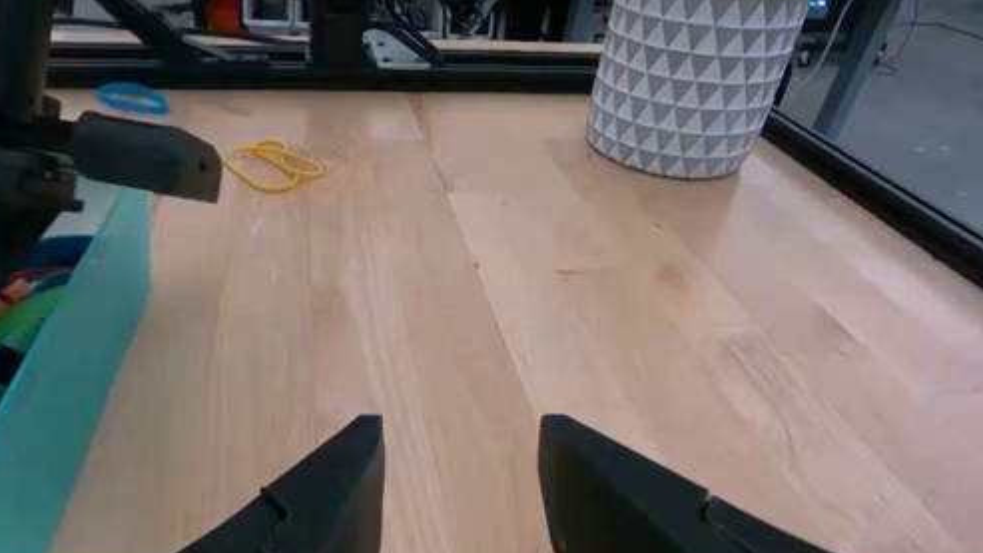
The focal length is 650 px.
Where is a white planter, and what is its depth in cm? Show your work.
Position in the image: (696, 52)
Endpoints: (603, 55), (772, 93)
Size in pixels = sqrt((772 - 603)^2 + (93 - 55)^2) = 173 px
Real size ≈ 11.9 cm
Distance from the camera = focal length * real size / size in pixels = 650 * 11.9 / 173 = 44.7 cm
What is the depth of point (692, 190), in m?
0.468
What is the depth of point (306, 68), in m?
0.587
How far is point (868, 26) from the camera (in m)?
2.382
